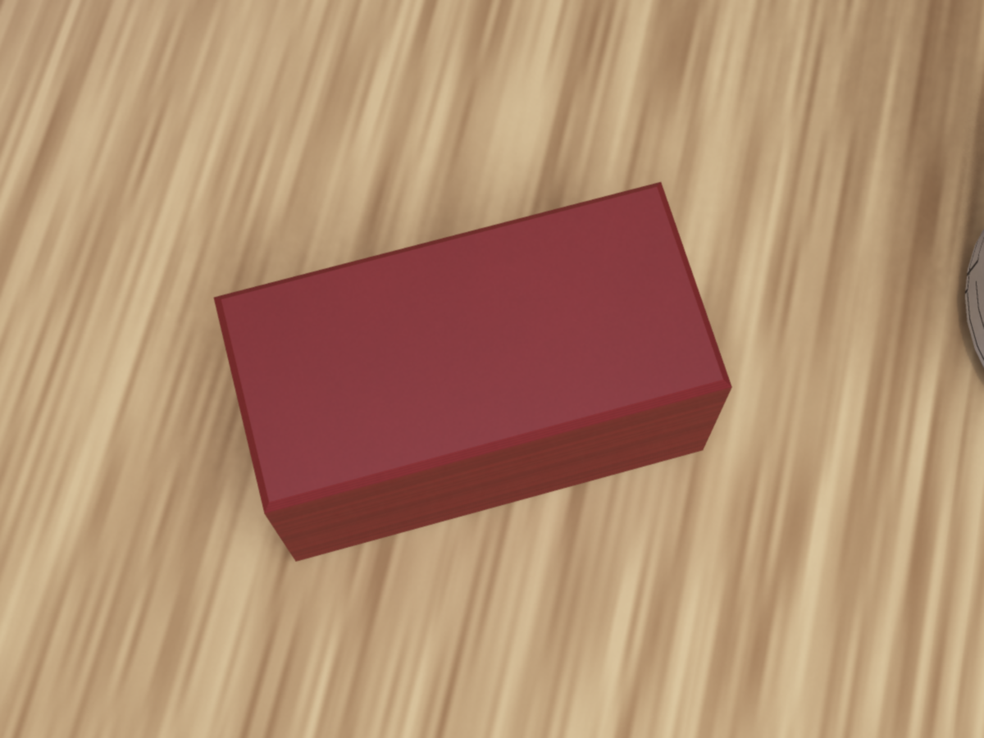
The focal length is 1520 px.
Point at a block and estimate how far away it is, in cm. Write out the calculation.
Location: (472, 371)
Endpoints: (245, 431), (706, 312)
Apparent size = sqrt((706 - 245)^2 + (431 - 312)^2) = 476 px
Actual size ≈ 7.8 cm
Depth = focal length * actual size / apparent size = 1520 * 7.8 / 476 = 24.9 cm
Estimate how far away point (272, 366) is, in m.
0.25
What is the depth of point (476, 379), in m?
0.25
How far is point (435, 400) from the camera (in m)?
0.25
